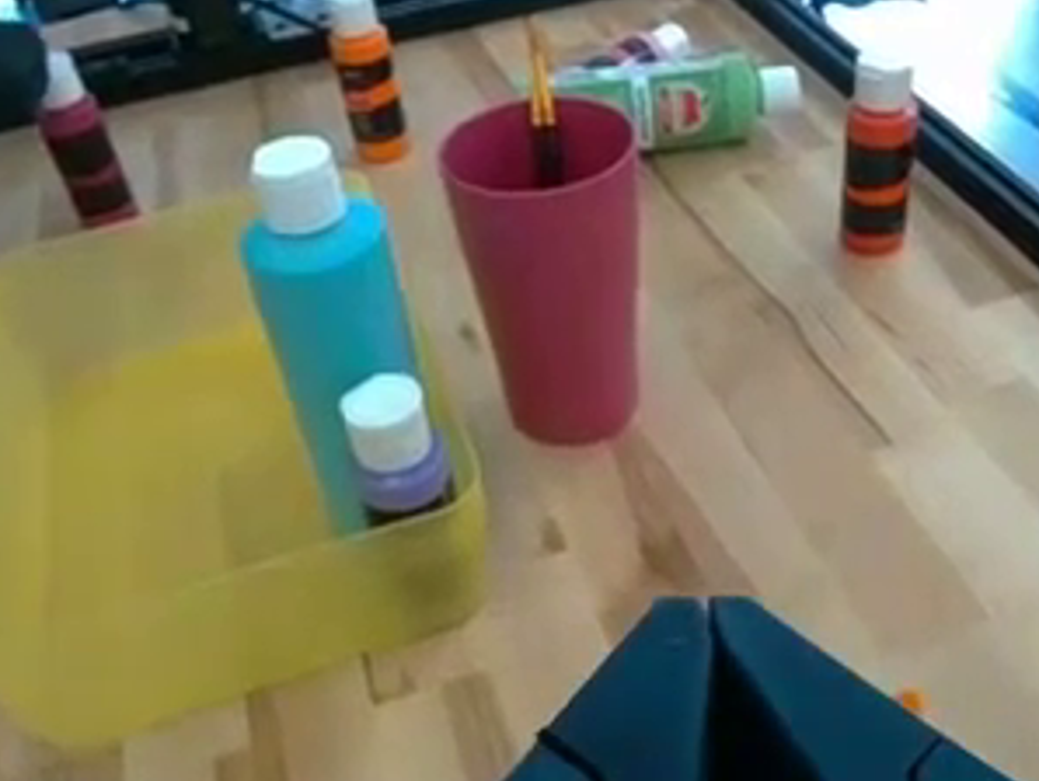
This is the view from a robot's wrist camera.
How wide is the white cap seen at (294, 169) from the gripper's point of view, in centimeters? 2.6 centimeters
The white cap seen at (294, 169) is how far from the camera, in centimeters? 35.3 centimeters
From where this photo was taken, how far away is the magenta cup, in centimeters? 41.4 centimeters
